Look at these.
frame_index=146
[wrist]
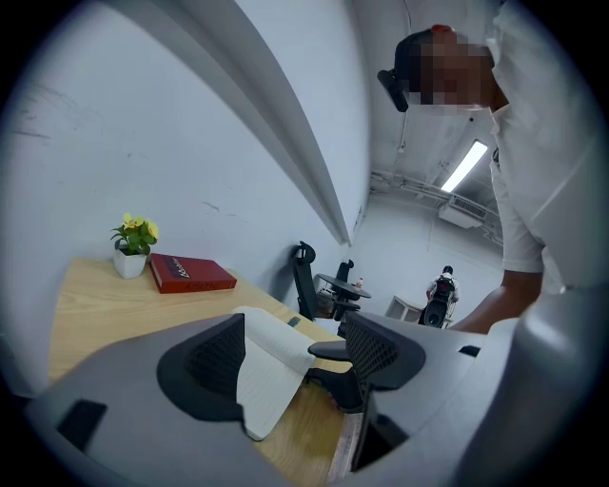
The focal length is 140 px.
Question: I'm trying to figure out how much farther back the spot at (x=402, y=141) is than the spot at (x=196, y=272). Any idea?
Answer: The spot at (x=402, y=141) sits 1.184 m further back.

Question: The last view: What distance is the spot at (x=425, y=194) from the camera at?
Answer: About 2.455 m.

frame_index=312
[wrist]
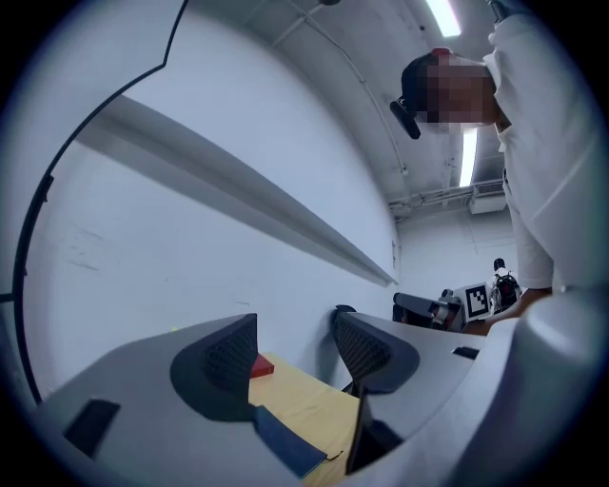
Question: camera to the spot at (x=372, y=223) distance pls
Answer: Its depth is about 1.536 m.

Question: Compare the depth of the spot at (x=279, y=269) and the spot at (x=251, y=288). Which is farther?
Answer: I think the spot at (x=279, y=269).

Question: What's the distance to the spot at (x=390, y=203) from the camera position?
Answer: Roughly 2.670 m.

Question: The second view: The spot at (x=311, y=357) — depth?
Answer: Somewhere near 0.811 m.

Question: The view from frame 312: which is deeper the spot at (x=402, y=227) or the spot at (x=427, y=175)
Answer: The spot at (x=402, y=227) sits farther back.

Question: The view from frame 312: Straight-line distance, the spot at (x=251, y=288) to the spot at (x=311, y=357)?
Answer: 0.660 m

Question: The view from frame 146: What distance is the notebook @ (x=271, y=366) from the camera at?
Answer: Its depth is about 0.207 m.

